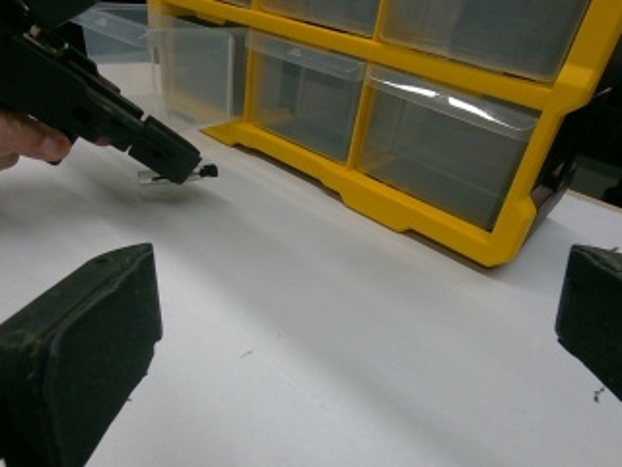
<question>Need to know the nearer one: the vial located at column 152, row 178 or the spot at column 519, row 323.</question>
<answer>the spot at column 519, row 323</answer>
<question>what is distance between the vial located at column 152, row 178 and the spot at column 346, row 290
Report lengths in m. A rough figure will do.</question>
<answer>0.16 m</answer>
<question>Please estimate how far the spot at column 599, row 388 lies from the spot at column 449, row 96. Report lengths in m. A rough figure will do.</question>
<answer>0.18 m</answer>
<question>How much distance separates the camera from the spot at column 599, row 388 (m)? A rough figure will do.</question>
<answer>0.20 m</answer>
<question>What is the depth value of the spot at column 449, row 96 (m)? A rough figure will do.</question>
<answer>0.26 m</answer>
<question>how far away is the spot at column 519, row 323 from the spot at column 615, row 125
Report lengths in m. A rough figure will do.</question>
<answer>1.52 m</answer>
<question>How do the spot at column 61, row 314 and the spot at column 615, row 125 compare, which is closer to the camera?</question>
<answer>the spot at column 61, row 314</answer>
